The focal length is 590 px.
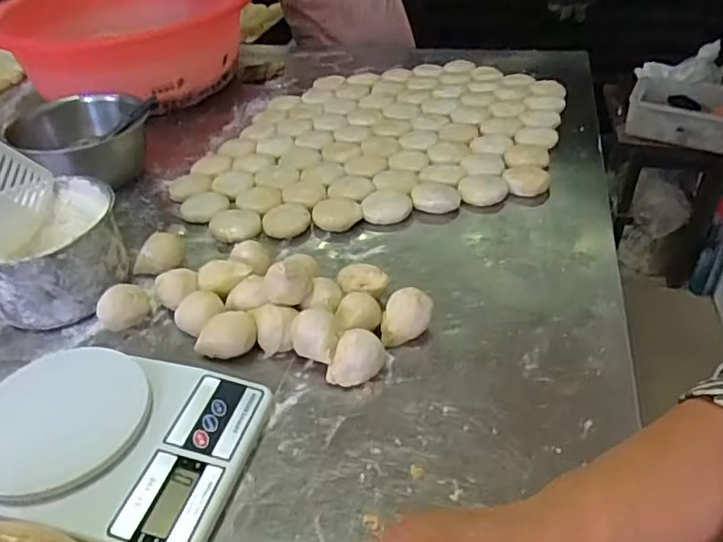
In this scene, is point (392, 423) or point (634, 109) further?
point (634, 109)

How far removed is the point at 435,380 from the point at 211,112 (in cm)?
68.5

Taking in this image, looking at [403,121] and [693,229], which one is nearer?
[403,121]

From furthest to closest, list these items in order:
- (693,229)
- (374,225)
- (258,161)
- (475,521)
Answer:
(693,229), (258,161), (374,225), (475,521)

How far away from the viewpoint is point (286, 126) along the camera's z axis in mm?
883

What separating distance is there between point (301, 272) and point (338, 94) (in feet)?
1.65

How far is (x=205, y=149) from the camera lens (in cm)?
89.3

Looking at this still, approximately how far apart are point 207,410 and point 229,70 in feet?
2.35

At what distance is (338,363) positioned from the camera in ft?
1.63

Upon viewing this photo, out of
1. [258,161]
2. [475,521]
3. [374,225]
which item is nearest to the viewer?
[475,521]

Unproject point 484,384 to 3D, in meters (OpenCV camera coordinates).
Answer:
(0.102, 0.095, 0.494)

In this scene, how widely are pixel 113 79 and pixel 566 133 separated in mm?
676

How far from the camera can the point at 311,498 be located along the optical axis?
42.9 centimetres

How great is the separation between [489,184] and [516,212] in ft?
0.18

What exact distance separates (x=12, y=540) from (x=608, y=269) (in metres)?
0.53

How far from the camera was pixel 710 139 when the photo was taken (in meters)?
1.39

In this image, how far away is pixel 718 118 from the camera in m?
1.40

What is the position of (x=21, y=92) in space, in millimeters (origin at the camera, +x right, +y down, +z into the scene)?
(-645, -338, 1126)

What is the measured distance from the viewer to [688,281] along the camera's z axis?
165.2 centimetres

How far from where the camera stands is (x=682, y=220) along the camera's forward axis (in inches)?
61.59

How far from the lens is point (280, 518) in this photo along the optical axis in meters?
0.42

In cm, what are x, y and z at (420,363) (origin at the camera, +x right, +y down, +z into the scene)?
(5.1, 8.0, 51.8)

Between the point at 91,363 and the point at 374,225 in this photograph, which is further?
the point at 374,225
